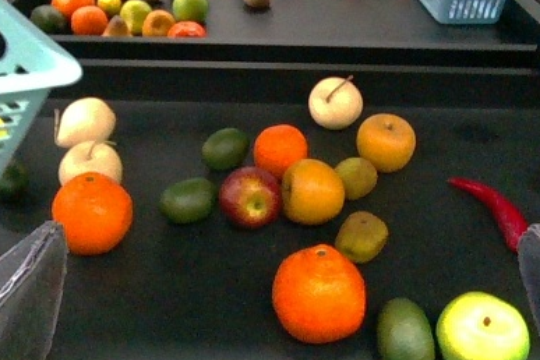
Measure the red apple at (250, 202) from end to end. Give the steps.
Actual size ≈ 7.8 cm
Edge pixels: (250, 166), (250, 228)
Size in pixels = 228 − 166 = 62 px
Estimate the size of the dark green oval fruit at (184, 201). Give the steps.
Actual size ≈ 7.6 cm
Edge pixels: (159, 206), (217, 196)
Size in pixels = √((217 − 159)² + (206 − 196)²) = 59 px
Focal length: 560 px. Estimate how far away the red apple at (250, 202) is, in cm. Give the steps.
Depth = focal length × actual size ÷ size in pixels = 560 × 7.8 ÷ 62 = 70.5 cm
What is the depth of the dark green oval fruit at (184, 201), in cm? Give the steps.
Depth = focal length × actual size ÷ size in pixels = 560 × 7.6 ÷ 59 = 72.1 cm
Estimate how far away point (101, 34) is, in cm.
120.1
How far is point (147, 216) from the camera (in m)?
0.737
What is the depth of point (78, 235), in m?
0.646
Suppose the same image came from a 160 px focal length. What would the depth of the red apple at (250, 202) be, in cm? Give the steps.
Depth = focal length × actual size ÷ size in pixels = 160 × 7.8 ÷ 62 = 20.1 cm
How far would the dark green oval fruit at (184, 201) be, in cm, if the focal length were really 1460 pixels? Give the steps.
Depth = focal length × actual size ÷ size in pixels = 1460 × 7.6 ÷ 59 = 188.1 cm
